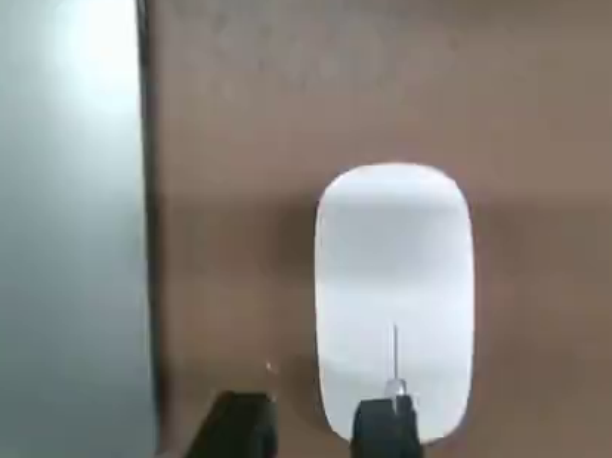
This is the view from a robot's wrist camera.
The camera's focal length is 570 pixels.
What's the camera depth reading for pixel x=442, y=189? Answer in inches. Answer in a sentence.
I'd say 8.4 inches.
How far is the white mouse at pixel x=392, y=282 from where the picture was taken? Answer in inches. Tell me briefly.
Looks like 8.5 inches.
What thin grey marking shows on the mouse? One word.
Line
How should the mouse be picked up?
Gently, by its long sides
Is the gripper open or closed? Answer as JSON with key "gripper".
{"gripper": "open"}
